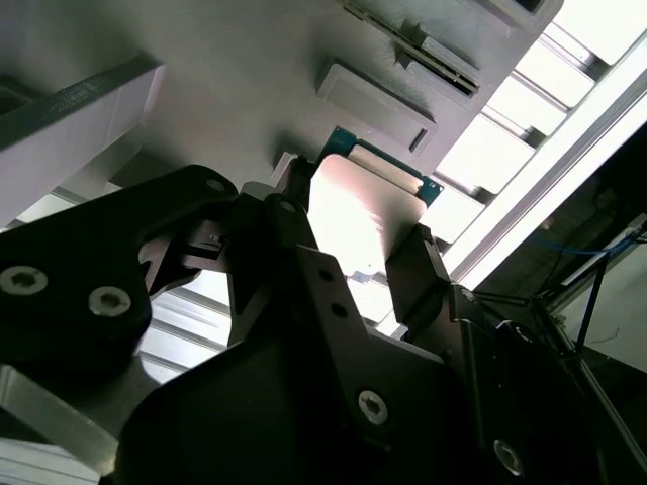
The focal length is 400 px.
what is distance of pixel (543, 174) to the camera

21.7 cm

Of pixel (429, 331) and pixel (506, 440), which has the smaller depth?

Pixel (506, 440)

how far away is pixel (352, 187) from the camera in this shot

14.5 cm

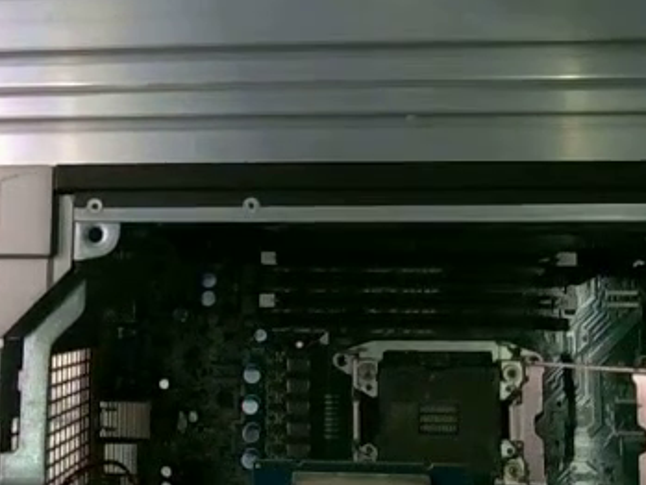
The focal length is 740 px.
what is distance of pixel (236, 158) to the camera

38.9 cm

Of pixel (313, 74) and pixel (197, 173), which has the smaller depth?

Pixel (197, 173)

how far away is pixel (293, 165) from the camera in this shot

22.2 cm

